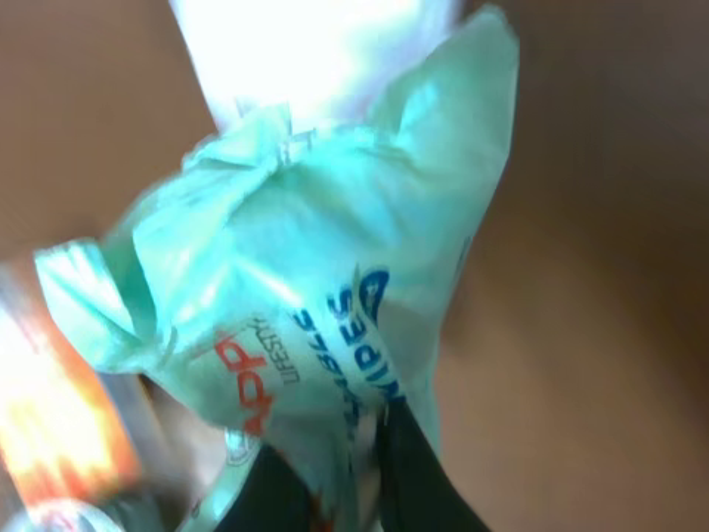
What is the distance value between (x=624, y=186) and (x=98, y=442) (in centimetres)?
23.9

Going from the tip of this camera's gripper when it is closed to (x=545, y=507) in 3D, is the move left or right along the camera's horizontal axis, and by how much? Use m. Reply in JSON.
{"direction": "right", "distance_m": 0.085}

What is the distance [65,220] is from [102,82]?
66mm

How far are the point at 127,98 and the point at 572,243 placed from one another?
0.21 m

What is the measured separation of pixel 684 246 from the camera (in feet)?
0.70

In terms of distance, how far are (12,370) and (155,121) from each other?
11.8 centimetres

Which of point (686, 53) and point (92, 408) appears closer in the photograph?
point (92, 408)

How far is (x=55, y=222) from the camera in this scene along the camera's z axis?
207 mm

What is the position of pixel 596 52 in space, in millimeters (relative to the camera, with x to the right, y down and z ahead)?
(107, -95, 217)

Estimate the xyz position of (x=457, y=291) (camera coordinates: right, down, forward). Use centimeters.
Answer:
(4.4, 1.1, 20.9)

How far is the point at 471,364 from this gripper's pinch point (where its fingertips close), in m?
0.12

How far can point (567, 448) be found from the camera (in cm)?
20.5

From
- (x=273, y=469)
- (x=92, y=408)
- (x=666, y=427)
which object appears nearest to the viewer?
(x=273, y=469)

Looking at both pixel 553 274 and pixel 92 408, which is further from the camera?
pixel 553 274

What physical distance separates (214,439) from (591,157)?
204 mm

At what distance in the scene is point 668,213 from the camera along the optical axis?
8.38 inches

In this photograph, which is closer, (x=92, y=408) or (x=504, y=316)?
(x=92, y=408)

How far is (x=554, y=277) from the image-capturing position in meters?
0.21

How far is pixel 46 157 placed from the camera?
0.686 ft

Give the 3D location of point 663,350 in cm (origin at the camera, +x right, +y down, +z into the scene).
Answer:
(13.0, 3.6, 20.9)

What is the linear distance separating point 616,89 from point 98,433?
25.8 cm

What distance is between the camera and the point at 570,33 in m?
0.22

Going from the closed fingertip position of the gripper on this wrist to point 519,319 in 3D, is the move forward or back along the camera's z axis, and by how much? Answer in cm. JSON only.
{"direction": "forward", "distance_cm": 11.4}

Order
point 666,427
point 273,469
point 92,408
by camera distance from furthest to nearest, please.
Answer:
point 666,427 → point 92,408 → point 273,469

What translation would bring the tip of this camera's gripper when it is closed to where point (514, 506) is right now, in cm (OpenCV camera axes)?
(7.2, 6.6, 10.8)

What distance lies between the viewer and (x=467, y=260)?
0.21 metres

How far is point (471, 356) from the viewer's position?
20.7 cm
